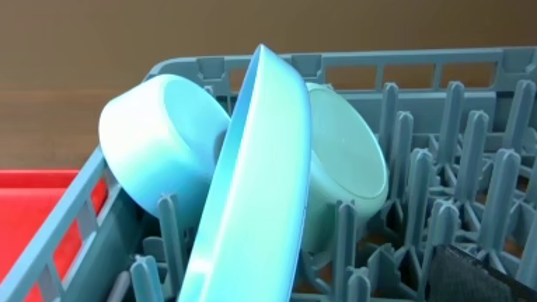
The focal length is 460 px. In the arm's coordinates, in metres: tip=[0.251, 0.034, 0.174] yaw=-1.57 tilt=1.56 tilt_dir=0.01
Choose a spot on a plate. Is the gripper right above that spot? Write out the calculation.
Plate: at (254, 184)
Spot straight below the gripper: (211, 298)
Error right in the image ~ 0.012 m
Error up in the image ~ 0.024 m
Image right, in the arm's axes = (cos(yaw), sin(yaw)) = (cos(-1.57), sin(-1.57)) = (0.001, -1.000)
Image up, in the arm's axes = (-sin(yaw), cos(yaw)) = (1.000, 0.001)
Move = error right * image right + error up * image up = 0.012 * (0.001, -1.000) + 0.024 * (1.000, 0.001) = (0.024, -0.012) m
New position = tip + move = (0.251, 0.034) + (0.024, -0.012) = (0.275, 0.022) m
Length of the move = sqrt(0.024**2 + (-0.012)**2) = 0.027 m
Lined up (within 0.02 m)? 0.027 >= 0.02, so no
